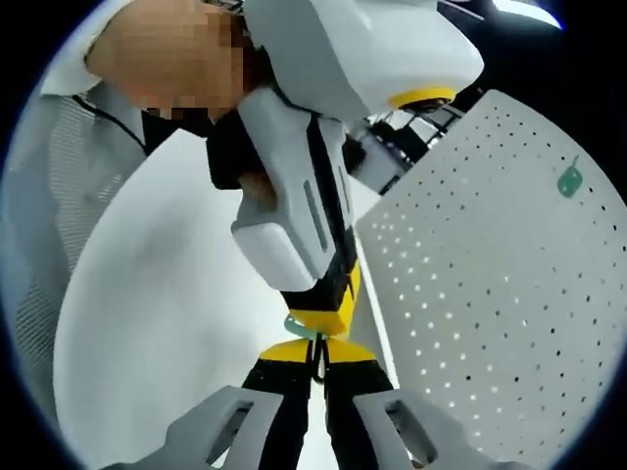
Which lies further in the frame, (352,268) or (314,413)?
(314,413)

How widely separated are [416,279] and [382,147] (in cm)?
236.9

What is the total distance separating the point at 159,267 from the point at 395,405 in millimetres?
191

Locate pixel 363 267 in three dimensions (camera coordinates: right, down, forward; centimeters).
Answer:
(7.4, 4.1, 32.4)

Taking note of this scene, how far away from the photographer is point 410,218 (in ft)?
0.894

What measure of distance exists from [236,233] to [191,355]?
0.127 metres

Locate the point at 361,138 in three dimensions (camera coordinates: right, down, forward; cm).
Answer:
(57.0, -135.5, 243.8)

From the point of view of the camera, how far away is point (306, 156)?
0.067 metres

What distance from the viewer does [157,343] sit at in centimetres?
10.7

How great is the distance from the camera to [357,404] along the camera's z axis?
48 mm

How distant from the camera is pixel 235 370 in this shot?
133 mm

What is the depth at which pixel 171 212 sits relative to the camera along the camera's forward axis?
0.590ft

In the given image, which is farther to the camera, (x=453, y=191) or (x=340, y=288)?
(x=453, y=191)

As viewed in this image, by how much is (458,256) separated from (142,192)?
1.197 feet

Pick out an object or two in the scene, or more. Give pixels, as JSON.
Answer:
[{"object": "hook assembly", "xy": [295, 326]}]

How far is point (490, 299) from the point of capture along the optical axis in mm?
151

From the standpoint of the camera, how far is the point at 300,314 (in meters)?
0.095

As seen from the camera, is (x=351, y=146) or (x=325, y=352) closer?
(x=325, y=352)
